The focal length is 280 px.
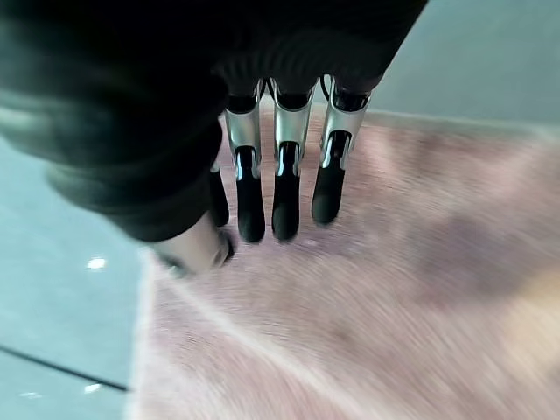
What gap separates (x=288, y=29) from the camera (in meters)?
0.06

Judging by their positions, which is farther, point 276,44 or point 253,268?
point 253,268

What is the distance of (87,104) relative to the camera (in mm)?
47

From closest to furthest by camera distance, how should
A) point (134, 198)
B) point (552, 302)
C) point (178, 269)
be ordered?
point (134, 198)
point (178, 269)
point (552, 302)

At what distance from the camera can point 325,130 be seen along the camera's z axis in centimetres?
13.9

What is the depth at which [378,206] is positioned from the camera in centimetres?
18.7

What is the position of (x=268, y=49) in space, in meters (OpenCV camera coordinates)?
(0.001, -0.042, 0.067)

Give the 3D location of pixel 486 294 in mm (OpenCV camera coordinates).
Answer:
(139, 45, 172)

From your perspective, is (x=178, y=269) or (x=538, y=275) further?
(x=538, y=275)

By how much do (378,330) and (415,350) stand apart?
2.5cm

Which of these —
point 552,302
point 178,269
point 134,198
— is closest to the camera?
point 134,198

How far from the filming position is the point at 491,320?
0.563ft

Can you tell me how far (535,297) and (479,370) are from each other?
5.7cm

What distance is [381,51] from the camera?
0.07m

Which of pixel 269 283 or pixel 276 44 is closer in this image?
pixel 276 44

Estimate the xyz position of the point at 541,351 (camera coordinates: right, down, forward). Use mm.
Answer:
(169, 79, 165)

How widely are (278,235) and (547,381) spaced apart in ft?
0.62

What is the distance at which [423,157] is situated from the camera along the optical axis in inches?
7.08

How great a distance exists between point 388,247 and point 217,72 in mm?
163

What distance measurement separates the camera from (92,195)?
61mm

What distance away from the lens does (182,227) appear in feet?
0.28

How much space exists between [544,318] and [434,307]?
62 mm
